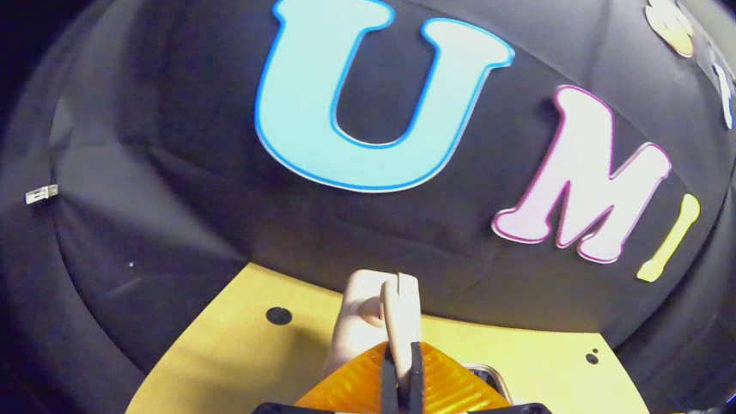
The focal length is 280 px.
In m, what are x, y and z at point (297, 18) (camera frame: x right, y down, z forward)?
(-0.101, -0.274, 0.267)

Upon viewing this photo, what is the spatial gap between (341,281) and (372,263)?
117 mm

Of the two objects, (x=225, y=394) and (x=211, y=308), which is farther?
(x=211, y=308)

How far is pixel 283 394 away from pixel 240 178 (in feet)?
1.360

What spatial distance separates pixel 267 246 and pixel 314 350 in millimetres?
254

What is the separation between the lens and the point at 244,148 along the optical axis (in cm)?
37.6

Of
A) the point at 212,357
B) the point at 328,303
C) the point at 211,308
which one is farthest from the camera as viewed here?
the point at 328,303

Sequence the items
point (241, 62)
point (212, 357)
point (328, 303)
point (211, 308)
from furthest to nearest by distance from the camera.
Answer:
point (328, 303), point (211, 308), point (212, 357), point (241, 62)

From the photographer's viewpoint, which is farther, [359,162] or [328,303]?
[328,303]

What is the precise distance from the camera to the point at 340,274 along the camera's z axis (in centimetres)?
55.3

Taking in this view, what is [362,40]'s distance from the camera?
28.3cm

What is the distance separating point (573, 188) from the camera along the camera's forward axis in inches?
13.92

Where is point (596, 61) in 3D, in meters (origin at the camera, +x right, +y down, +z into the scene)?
(0.339, -0.267, 0.254)

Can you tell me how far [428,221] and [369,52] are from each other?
28.8 cm

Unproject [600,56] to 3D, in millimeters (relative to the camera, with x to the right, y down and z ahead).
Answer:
(350, -281, 248)

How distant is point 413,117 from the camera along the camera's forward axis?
13.09 inches

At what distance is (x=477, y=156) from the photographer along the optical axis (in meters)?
0.354

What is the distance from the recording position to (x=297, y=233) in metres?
0.481

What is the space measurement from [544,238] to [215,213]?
2.011 feet

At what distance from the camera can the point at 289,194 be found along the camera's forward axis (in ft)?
1.373

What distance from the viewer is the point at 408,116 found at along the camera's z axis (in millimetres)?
334

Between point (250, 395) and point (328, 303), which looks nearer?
point (250, 395)

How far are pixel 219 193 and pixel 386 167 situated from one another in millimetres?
298
